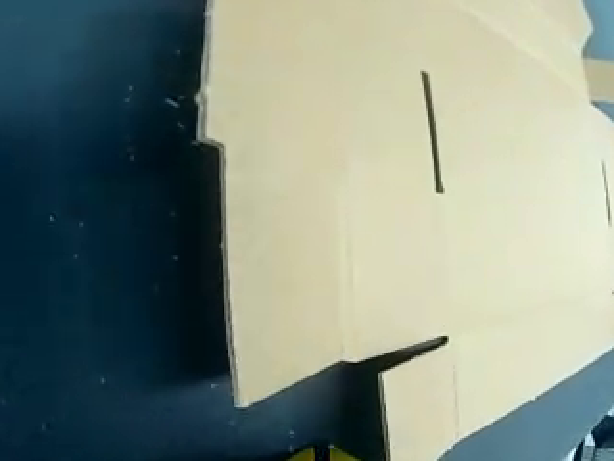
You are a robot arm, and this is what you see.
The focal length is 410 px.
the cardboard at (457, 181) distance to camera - 135 mm
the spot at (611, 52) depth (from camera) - 314 mm
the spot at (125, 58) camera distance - 81 mm
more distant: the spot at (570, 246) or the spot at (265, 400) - The spot at (570, 246)
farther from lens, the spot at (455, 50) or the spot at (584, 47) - The spot at (584, 47)
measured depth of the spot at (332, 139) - 102 mm
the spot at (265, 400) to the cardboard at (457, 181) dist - 96 mm
